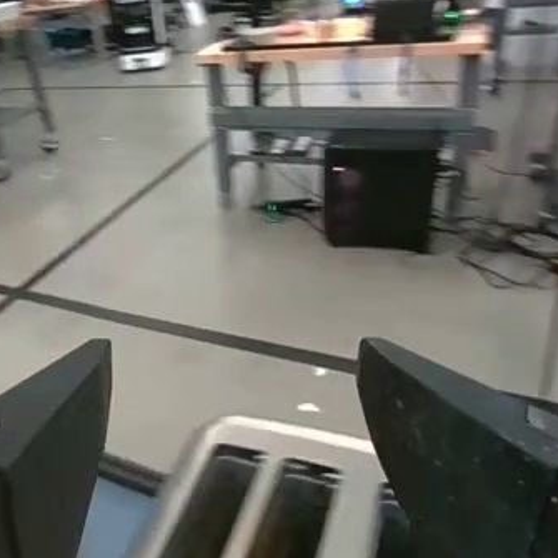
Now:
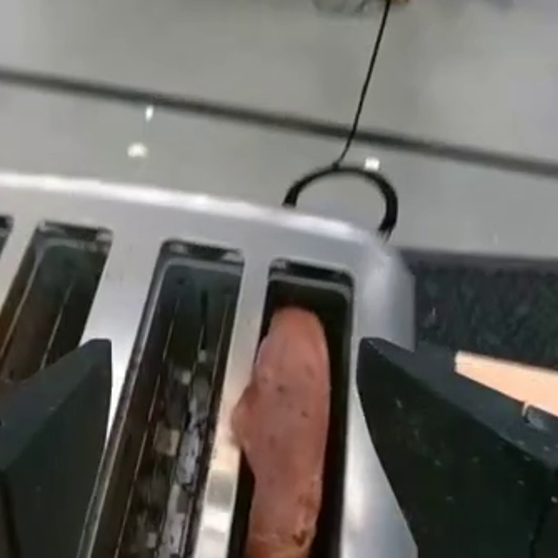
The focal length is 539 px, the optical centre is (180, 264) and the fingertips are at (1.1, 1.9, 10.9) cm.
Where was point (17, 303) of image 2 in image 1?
[263, 520]
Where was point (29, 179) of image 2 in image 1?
[262, 423]
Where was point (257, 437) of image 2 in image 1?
out of view
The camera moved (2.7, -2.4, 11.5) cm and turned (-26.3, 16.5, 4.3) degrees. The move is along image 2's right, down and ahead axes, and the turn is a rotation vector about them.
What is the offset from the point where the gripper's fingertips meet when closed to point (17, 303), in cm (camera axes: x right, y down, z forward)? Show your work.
Same point in image 1: (263, 520)
Lens distortion: small
Corrected for the turn = (263, 520) rotated by (26.3, -16.5, -4.3) degrees = (112, 253)
Shift in x = 112 − 17 = 95 px
Pixels from centre = 112 − 180 = -68 px
Depth = (focal length × move right − pixels from centre × move ahead) ÷ shift = (539 × 2.7 − (-68) × 11.5) ÷ 95 = (1455.3 − (-782)) ÷ 95 = 2237.3 ÷ 95 = 23.6 cm
Right of the camera = (x − centre x) × depth ÷ focal length = (17 − 180) × 23.6 ÷ 539 = -7.1 cm
Down from the camera = (y − centre y) × depth ÷ focal length = (303 − 264) × 23.6 ÷ 539 = 1.7 cm
From the fingertips = (right, down, depth) − fingertips = (-7.1, 1.7, 23.6) − (1.1, 1.9, 10.9) = (-8.2, -0.2, 12.7) cm
Between the fingers? no
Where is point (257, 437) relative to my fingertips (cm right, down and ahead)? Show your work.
Same point in image 1: out of view, so can't triangulate
Estimated depth ≈ 18.8 cm
Right of the camera = (x − centre x) × depth ÷ focal length = (257 − 180) × 18.8 ÷ 539 = 2.7 cm
Down from the camera = (y − centre y) × depth ÷ focal length = (437 − 264) × 18.8 ÷ 539 = 6.0 cm
From the fingertips = (right, down, depth) − fingertips = (2.7, 6.0, 18.8) − (1.1, 1.9, 10.9) = (1.6, 4.1, 7.9) cm
Between the fingers? no
